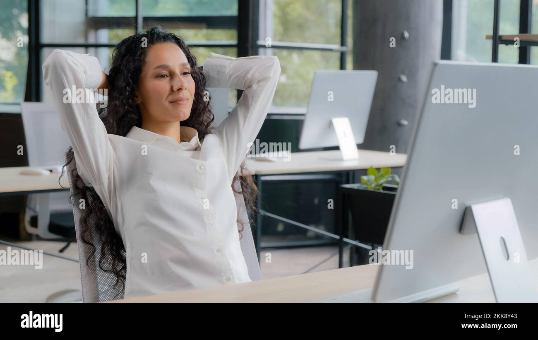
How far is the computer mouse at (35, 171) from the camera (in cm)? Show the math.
Edges: (19, 172), (50, 171)
Actual span ≈ 14.8 cm
Apparent span = sqrt((50 - 19)^2 + (172 - 171)^2) = 31 px
Focal length ≈ 590 px
Distance from the camera = focal length * actual span / apparent span = 590 * 14.8 / 31 = 281.7 cm
